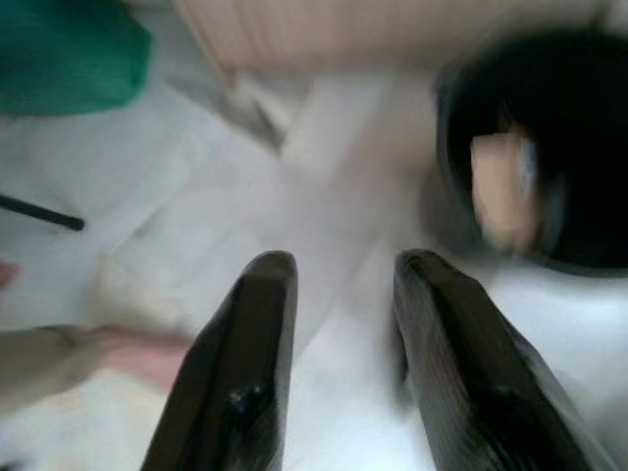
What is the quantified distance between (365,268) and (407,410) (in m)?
0.22

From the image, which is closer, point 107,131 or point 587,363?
point 587,363

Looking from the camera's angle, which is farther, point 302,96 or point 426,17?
point 302,96

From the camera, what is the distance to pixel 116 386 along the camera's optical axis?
2.170 ft

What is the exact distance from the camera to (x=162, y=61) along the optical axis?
32.42 inches

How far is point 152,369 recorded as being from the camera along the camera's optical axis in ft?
1.99

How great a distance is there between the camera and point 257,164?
720mm

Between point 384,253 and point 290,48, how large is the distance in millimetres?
367

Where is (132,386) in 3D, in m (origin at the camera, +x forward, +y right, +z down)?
(0.656, -0.304, 0.252)

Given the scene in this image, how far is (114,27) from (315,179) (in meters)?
0.50

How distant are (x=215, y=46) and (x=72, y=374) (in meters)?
0.54

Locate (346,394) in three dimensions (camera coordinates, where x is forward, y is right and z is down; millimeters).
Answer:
(611, 46, 248)

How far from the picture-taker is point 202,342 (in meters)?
0.07

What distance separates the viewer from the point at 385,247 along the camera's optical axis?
655 millimetres

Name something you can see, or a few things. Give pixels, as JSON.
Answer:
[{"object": "rubbish bin", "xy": [534, 158]}]

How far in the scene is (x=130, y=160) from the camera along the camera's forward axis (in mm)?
800

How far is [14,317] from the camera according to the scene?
0.77 meters

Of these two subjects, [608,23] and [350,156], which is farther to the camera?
[350,156]
